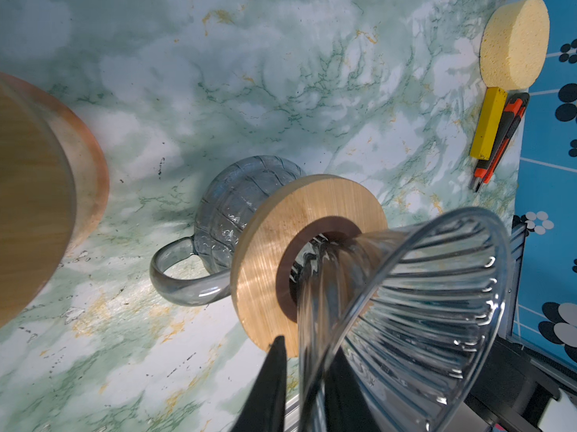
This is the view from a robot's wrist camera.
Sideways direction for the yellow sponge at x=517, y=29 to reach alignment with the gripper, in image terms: left.
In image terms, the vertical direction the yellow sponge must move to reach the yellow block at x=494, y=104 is down.
